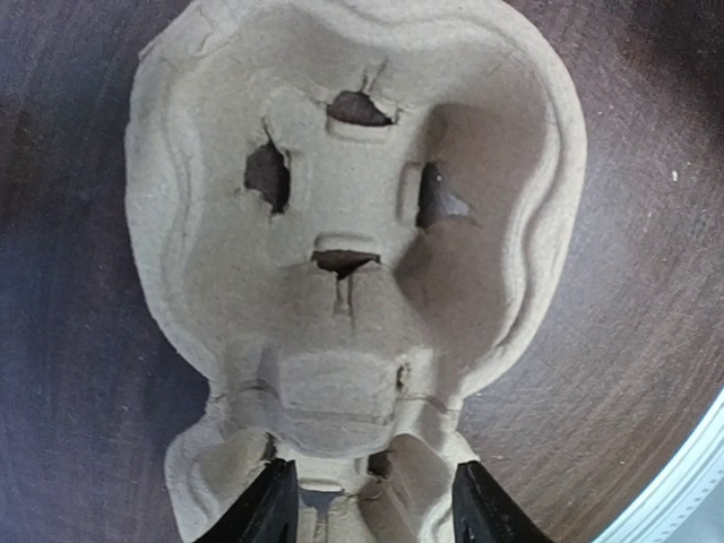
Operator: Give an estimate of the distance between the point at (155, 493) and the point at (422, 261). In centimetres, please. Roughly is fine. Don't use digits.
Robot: eighteen centimetres
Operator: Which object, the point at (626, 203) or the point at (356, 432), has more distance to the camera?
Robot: the point at (626, 203)
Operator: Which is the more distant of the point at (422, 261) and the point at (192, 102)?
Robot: the point at (422, 261)
